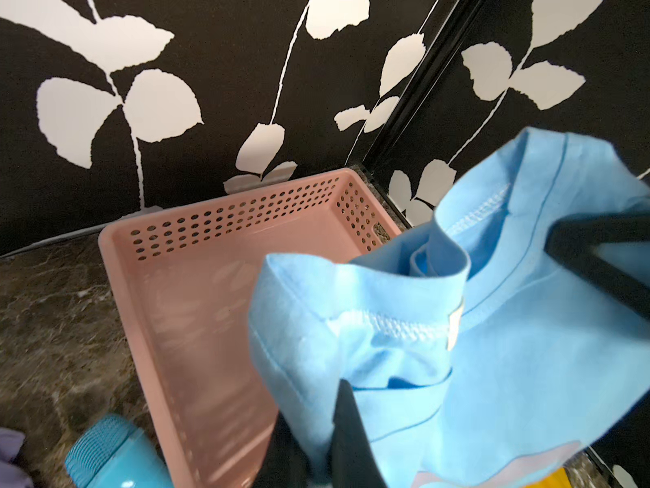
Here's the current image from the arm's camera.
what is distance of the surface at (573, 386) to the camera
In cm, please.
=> 13.6 cm
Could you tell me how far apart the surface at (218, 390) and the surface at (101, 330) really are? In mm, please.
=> 135 mm
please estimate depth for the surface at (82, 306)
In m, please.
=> 0.285 m
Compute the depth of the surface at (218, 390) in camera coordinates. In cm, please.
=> 29.0 cm
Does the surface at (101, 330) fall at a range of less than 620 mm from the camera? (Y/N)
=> Y
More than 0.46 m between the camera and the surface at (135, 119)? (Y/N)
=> N
